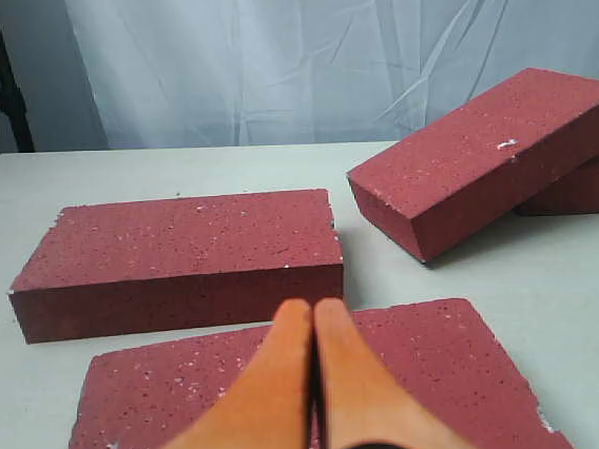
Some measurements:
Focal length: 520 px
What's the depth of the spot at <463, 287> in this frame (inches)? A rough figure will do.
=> 17 in
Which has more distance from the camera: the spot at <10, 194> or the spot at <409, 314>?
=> the spot at <10, 194>
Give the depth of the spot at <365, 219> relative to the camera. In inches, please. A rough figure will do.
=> 21 in
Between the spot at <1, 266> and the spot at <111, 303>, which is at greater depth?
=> the spot at <1, 266>
